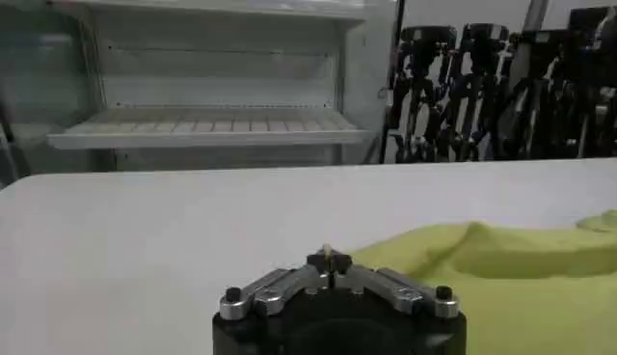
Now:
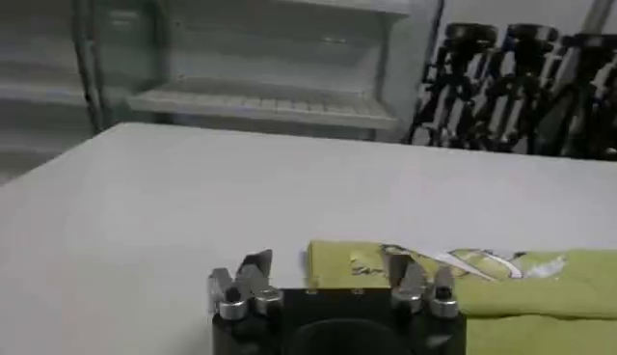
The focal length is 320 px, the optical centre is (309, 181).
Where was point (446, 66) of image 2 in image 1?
[406, 71]
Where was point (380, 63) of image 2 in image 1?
[338, 72]
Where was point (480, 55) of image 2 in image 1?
[440, 57]
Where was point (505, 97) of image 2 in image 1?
[467, 98]
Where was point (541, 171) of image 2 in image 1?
[538, 179]
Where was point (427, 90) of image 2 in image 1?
[392, 97]
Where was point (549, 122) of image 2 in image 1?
[510, 119]
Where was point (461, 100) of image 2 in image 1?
[427, 105]
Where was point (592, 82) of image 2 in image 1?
[544, 76]
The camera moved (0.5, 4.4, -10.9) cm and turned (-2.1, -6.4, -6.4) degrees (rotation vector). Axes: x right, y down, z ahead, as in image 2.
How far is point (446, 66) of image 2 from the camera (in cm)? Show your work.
In image 1: (406, 71)
Lens distortion: small
With the camera's turn undone = (406, 71) rotated by (2.1, 6.4, 6.4) degrees = (461, 67)
Disparity in x = 461 - 446 = 15 px
Pixels from centre = 461 - 309 = 152 px
Depth = (focal length * move right - pixels from centre * move ahead) / disparity = (320 * 0.5 - 152 * (-10.9)) / 15 = (160 - (-1656.8)) / 15 = 1816.8 / 15 = 121.1 cm
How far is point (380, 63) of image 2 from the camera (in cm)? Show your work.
In image 1: (338, 72)
Lens distortion: small
With the camera's turn undone = (338, 72) rotated by (2.1, 6.4, 6.4) degrees = (388, 63)
Disparity in x = 388 - 380 = 8 px, too small to triangulate
Depth by eye ~ 134.1 cm
